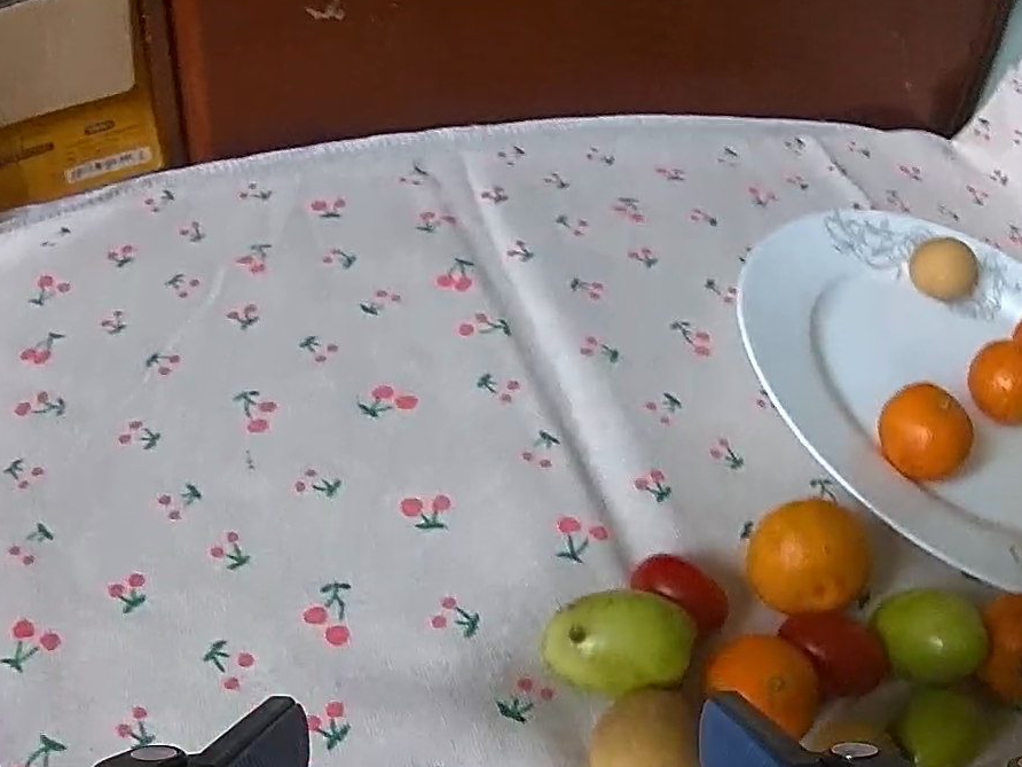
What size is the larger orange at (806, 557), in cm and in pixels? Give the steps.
Real size: about 3.0 cm
Opposite edges: (799, 500), (814, 614)
Apparent size = sqrt((814 - 799)^2 + (614 - 500)^2) = 115 px
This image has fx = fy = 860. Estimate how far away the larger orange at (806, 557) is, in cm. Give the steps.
Depth = focal length * real size / apparent size = 860 * 3.0 / 115 = 22.4 cm
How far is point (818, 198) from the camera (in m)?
0.375
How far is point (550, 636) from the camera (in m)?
0.205
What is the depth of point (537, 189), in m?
0.345
